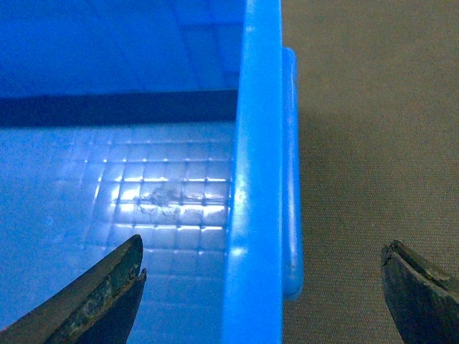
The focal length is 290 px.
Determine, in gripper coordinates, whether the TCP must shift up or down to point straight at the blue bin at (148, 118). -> Down.
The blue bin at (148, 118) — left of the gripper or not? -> Yes
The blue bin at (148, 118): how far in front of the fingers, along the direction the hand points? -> About 8.5 in.
